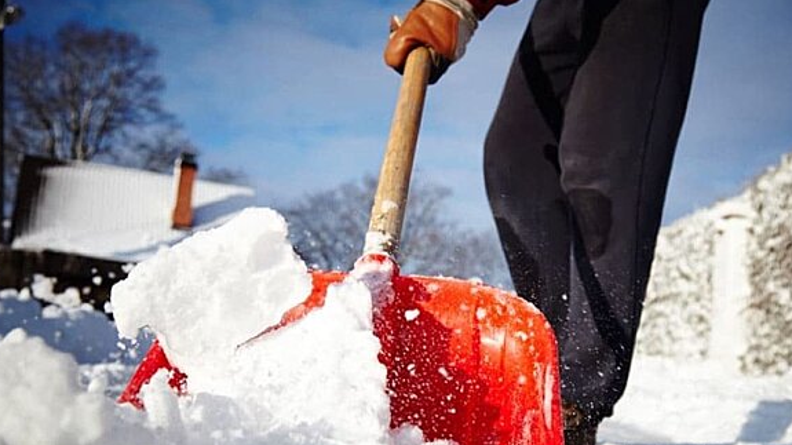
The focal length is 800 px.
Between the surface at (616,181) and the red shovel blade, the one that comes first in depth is the red shovel blade.
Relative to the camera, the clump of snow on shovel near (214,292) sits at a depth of 33.1 in.
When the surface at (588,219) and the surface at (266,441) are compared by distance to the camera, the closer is the surface at (266,441).
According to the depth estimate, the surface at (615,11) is 42.6 in from the camera.
